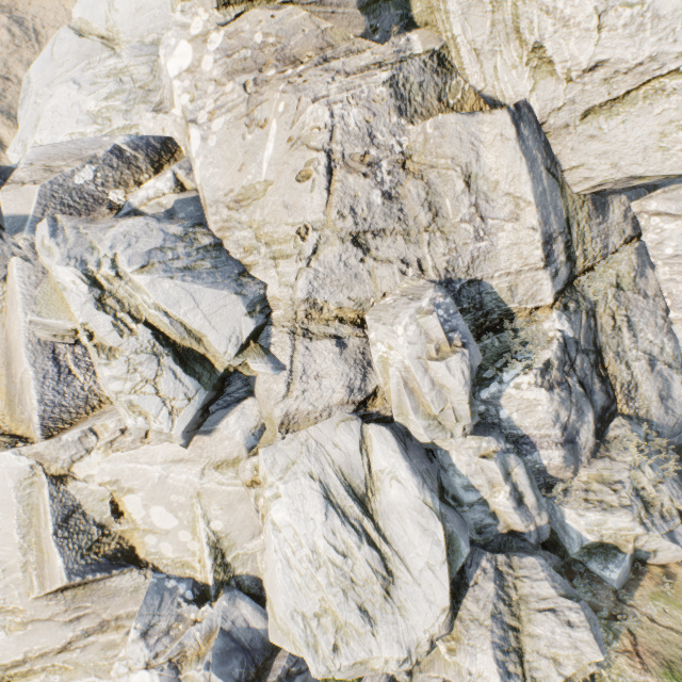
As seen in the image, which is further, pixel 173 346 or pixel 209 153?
pixel 209 153

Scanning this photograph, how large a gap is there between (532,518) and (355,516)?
16.8 feet

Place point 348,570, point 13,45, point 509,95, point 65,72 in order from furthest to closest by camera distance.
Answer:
point 13,45
point 65,72
point 509,95
point 348,570

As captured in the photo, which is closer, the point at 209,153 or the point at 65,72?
the point at 209,153

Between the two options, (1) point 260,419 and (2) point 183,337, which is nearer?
(2) point 183,337

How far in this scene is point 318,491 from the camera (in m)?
8.73

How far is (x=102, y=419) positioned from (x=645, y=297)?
1678 centimetres

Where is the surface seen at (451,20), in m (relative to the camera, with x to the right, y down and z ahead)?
(2.79, -8.11, 8.64)

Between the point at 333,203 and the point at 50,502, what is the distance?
11.0m

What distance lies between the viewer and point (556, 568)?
9.29m

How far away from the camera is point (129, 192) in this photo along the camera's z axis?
32.7 feet

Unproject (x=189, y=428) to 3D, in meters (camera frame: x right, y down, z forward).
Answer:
(-4.00, 2.32, 8.98)

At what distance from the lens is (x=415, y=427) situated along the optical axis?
29.7 ft

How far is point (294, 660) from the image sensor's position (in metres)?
9.30

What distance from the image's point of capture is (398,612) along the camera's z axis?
8.35 metres

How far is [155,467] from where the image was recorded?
9.39m

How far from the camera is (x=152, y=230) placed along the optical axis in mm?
9148

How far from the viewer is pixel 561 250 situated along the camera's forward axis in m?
9.83

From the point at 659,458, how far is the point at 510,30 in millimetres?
12712

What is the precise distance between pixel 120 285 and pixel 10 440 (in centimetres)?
550

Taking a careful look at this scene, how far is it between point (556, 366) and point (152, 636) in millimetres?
13212

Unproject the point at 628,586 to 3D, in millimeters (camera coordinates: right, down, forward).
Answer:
(7955, 6804, 9445)

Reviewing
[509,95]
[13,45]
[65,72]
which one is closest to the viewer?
[509,95]
